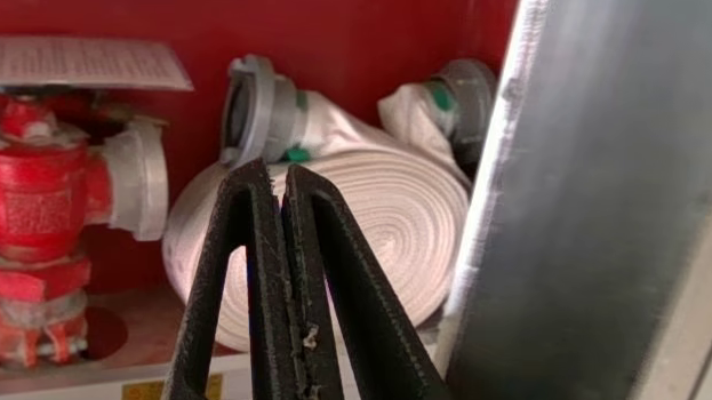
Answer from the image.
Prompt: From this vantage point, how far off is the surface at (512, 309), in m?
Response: approx. 0.736 m

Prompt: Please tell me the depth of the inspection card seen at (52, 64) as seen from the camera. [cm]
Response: approx. 55.0 cm

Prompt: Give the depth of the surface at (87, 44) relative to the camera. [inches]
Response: approx. 24.4 in

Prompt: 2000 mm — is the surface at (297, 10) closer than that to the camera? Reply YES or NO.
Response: YES

